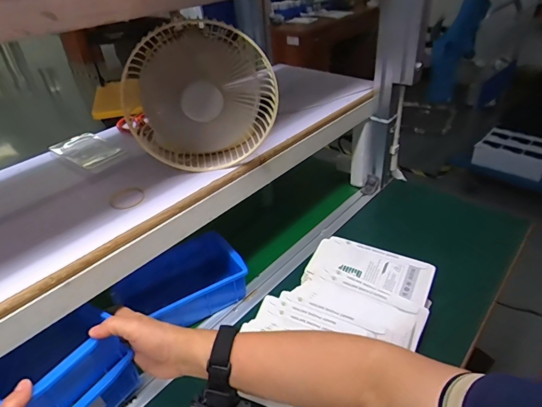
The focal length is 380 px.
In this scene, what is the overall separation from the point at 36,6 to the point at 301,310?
1.558 feet

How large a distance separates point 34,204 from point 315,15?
253.6cm

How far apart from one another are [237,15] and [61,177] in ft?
1.89

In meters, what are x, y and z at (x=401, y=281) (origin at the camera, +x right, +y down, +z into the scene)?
(0.199, 0.119, 0.574)

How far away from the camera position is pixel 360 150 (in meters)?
0.84

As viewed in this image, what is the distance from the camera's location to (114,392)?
472 mm

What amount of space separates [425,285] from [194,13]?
2.459 ft

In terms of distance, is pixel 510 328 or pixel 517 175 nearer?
pixel 510 328

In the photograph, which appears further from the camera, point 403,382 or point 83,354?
point 83,354

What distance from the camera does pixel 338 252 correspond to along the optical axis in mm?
631

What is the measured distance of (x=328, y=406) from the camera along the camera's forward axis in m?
0.39

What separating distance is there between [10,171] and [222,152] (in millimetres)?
325

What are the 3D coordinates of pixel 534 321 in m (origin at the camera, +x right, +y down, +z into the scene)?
(0.650, 0.292, 0.929)

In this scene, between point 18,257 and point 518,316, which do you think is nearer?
point 18,257

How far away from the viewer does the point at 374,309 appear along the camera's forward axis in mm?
546

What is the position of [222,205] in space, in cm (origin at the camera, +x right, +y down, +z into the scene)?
(-7.1, 0.2, 54.5)

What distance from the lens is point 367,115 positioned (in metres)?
0.80

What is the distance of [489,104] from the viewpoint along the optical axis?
2.40 metres

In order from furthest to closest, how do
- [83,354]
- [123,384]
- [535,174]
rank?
1. [535,174]
2. [123,384]
3. [83,354]

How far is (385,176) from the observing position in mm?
895

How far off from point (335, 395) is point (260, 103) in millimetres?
379

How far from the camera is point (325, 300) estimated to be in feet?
1.86

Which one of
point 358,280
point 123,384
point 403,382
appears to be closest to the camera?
point 403,382
